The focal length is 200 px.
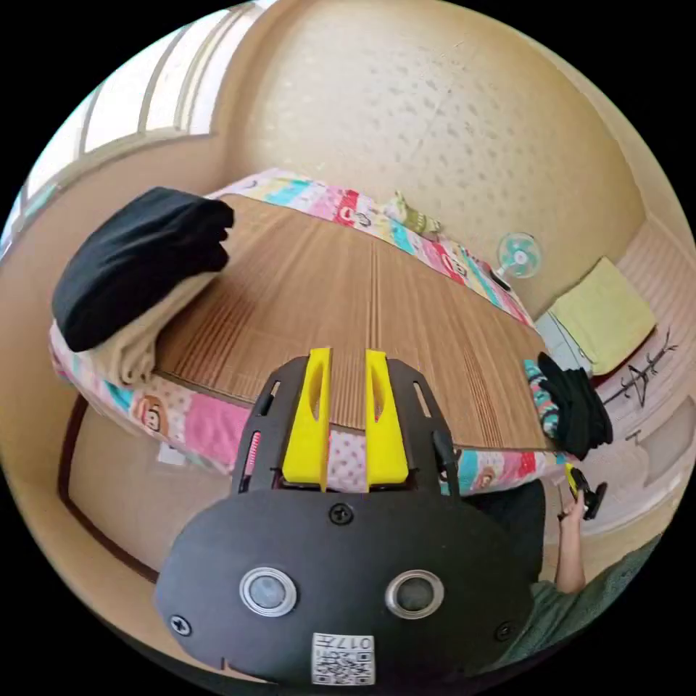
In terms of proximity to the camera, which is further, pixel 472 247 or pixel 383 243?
pixel 472 247

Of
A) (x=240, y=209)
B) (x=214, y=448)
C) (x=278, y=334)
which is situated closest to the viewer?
(x=214, y=448)

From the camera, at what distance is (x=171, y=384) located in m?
0.27

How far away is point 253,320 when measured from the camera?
0.40m

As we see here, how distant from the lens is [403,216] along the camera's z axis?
4.019 ft

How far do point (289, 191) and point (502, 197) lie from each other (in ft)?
5.55

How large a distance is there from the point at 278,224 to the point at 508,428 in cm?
108.3

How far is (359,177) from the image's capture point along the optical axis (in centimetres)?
125.3

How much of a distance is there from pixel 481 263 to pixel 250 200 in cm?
184.0

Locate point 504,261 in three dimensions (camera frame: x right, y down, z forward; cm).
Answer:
(131.5, -80.6, 135.4)

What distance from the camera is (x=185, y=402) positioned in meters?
0.26

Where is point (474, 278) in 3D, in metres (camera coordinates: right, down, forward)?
(0.827, -0.520, 1.180)

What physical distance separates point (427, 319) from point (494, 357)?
13.46 inches

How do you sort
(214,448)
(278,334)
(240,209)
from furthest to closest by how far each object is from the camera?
(240,209) > (278,334) > (214,448)

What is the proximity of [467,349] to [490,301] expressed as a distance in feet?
2.24

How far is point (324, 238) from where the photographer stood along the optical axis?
71.7 cm

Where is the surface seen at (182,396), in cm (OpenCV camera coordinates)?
(-28.5, 6.9, 26.7)

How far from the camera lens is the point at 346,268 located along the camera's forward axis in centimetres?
64.0

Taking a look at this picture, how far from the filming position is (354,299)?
55.9 cm

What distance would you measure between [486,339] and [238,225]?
3.524 feet

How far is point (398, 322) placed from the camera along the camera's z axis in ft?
1.87

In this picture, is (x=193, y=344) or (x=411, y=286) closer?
(x=193, y=344)

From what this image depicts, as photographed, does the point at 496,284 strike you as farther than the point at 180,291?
Yes
